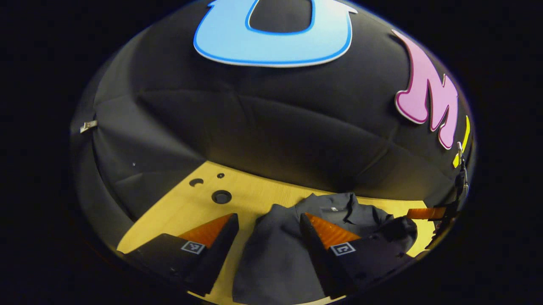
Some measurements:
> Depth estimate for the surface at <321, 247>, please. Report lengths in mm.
70 millimeters
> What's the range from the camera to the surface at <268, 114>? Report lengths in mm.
243 millimeters
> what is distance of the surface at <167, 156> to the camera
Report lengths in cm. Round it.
40 centimeters
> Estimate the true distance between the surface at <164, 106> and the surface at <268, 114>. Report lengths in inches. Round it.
12 inches
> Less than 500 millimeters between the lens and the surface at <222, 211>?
yes
